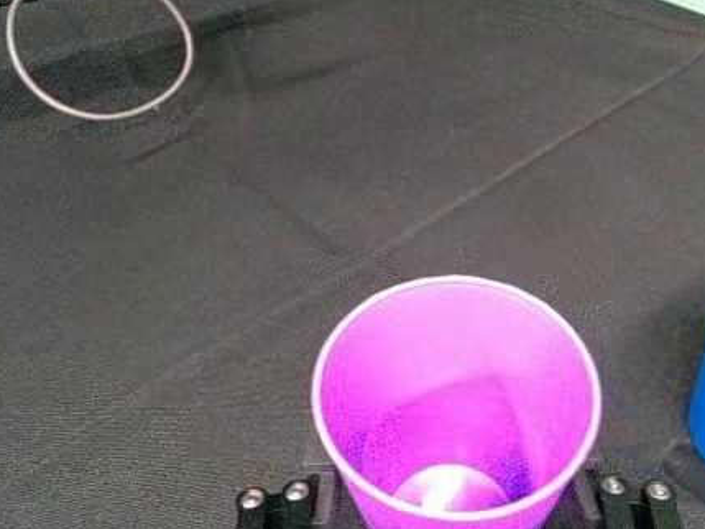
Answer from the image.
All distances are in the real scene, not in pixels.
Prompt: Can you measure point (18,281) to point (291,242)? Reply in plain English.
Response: Measured point to point, point (18,281) and point (291,242) are 12.0cm apart.

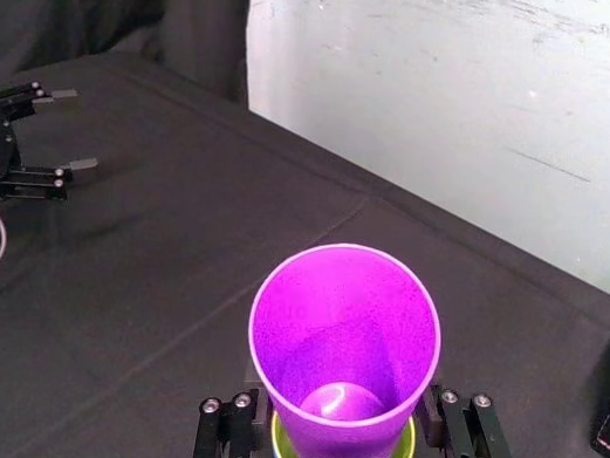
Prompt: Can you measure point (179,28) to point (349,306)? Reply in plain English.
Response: Measured point to point, point (179,28) and point (349,306) are 82.6cm apart.

